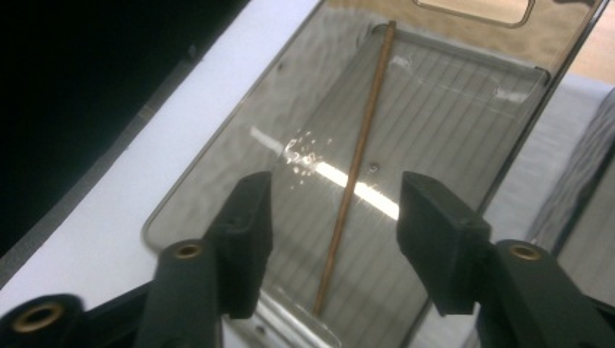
### Tell me the distance from the viewpoint to the floors at <450, 123>.
Approx. 9.2 in

### camera to the surface at <18, 253> distance pls
Approx. 43.7 in

### Measure the surface at <546, 163> to the floors at <450, 123>, straight line.
Approx. 2.6 in

### Distance of the surface at <479, 52> relative to the surface at <345, 197>?
Approx. 6.2 in

### Estimate how far from the lens the surface at <479, 52> is.
Approx. 9.8 in

### Report the point-to-point distance between the surface at <277, 283> and the surface at <305, 282>.
Approx. 0.8 in

### Kindly provide the distance between the surface at <347, 171> and the surface at <18, 253>.
Approx. 54.8 in

### What's the distance to the surface at <546, 163> from the camera position?
Approx. 8.1 in

